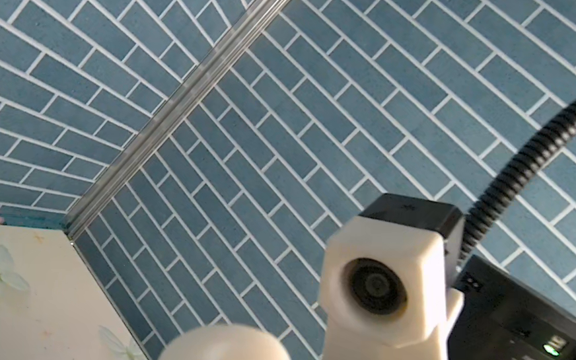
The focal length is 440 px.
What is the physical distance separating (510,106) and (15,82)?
68.9 cm

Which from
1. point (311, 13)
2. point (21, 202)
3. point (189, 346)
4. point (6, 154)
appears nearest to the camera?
point (189, 346)

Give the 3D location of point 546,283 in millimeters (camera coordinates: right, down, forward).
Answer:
(349, 137, 674)

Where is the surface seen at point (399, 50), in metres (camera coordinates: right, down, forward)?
(0.168, -0.188, 0.761)

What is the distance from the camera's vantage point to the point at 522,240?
687 mm

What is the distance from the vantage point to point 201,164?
2.609ft

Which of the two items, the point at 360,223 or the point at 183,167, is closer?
the point at 360,223

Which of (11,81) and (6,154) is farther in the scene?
(6,154)

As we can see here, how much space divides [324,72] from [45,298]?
0.55m

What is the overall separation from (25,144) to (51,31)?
0.18 metres

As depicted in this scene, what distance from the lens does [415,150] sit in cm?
73.2

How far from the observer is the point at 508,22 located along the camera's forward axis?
28.98 inches

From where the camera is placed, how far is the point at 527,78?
0.72 metres

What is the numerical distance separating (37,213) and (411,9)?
2.325 feet

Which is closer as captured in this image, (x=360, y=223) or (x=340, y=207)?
(x=360, y=223)

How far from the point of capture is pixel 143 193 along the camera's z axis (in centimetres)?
80.8

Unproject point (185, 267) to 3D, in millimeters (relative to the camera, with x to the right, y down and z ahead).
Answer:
(-189, 151, 773)

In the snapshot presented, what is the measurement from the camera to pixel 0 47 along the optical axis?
474 millimetres

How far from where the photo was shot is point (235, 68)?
2.657 feet

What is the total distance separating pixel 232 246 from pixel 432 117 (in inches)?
14.68

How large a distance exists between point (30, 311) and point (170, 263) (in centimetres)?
27.1

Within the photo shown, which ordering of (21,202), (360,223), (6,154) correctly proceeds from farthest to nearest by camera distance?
(21,202) > (6,154) > (360,223)

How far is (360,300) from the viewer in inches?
6.09
